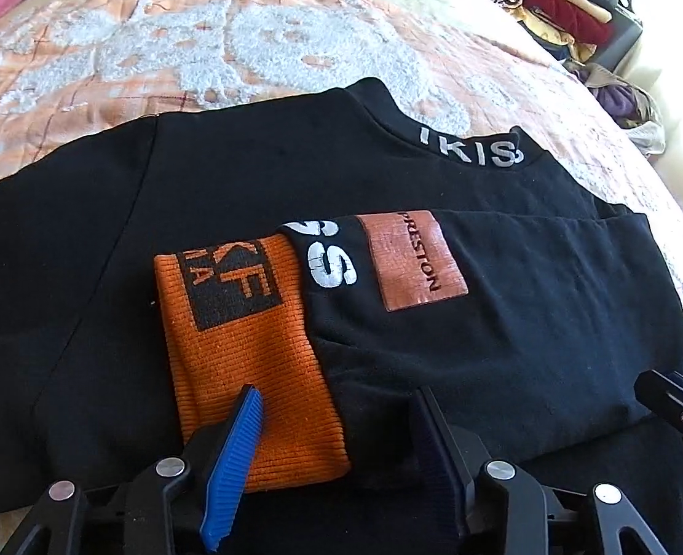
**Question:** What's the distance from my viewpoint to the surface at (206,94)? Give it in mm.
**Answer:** Approx. 204 mm

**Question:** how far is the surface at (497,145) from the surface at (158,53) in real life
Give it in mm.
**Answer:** Approx. 255 mm

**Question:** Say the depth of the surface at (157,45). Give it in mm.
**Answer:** Approx. 234 mm

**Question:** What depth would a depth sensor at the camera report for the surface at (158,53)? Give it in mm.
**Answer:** Approx. 227 mm

